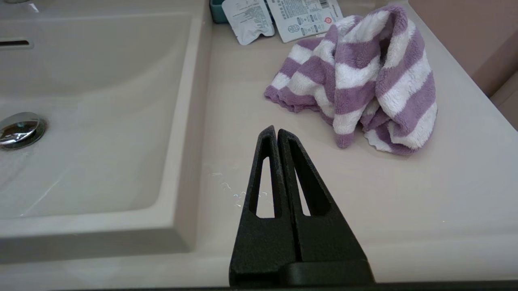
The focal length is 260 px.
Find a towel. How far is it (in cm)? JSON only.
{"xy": [355, 77], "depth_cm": 26.4}
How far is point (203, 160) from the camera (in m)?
0.299
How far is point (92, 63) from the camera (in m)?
0.418
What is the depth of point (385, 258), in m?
0.226
